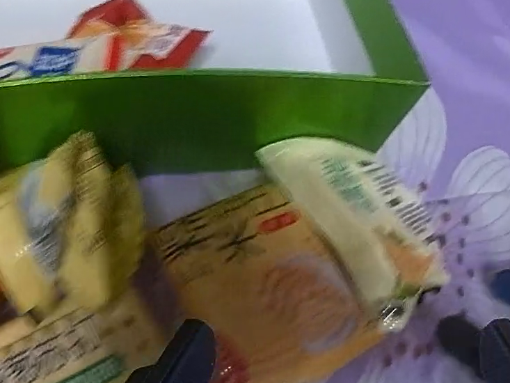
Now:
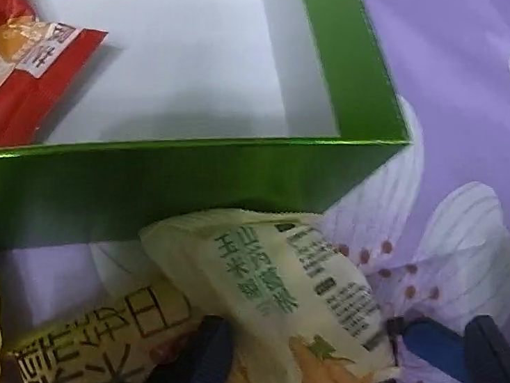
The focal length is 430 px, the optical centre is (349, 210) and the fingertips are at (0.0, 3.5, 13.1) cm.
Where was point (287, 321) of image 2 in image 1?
[370, 218]
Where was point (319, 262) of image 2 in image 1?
[388, 187]
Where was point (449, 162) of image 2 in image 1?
[467, 131]
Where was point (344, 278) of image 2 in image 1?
[406, 199]
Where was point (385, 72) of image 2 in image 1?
[412, 47]
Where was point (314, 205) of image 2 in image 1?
[369, 146]
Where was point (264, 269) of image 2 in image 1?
[353, 185]
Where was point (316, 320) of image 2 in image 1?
[389, 221]
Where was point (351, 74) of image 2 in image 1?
[387, 51]
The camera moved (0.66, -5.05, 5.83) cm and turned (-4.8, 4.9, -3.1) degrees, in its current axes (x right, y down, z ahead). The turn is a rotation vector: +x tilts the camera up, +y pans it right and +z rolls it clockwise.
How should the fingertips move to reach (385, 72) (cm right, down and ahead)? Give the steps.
Match in image 1: (412, 47)
Lens distortion: too large to triangulate
Depth by eye ≈ 13.0 cm
Right of the camera = (x - centre x) * depth / focal length = (385 - 349) * 13.0 / 430 = 1.1 cm
Down from the camera = (y - centre y) * depth / focal length = (72 - 210) * 13.0 / 430 = -4.2 cm
Offset = (right, down, depth) - fingertips = (1.1, -4.2, 13.0) - (0.0, 3.5, 13.1) = (1.1, -7.7, -0.1) cm
If I closed now, would that point be between the fingertips? no
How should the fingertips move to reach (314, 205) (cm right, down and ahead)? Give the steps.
Match in image 1: (369, 146)
Lens distortion: small
Without the rotation = (369, 146) rotated by (4.8, -4.9, 3.1) degrees = (337, 109)
Disparity in y = 109 - 205 = -96 px
Pixels from centre = 109 - 210 = -101 px
Depth = (focal length * move down - pixels from centre * move ahead) / disparity = (430 * (-5.05) - (-101) * 5.83) / (-96) = (-2171.5 - (-588.83)) / (-96) = -1582.67 / (-96) = 16.5 cm
Right of the camera = (x - centre x) * depth / focal length = (314 - 349) * 16.5 / 430 = -1.3 cm
Down from the camera = (y - centre y) * depth / focal length = (205 - 210) * 16.5 / 430 = -0.2 cm
Offset = (right, down, depth) - fingertips = (-1.3, -0.2, 16.5) - (0.0, 3.5, 13.1) = (-1.3, -3.7, 3.4) cm
If I closed now, would that point be between the fingertips? no
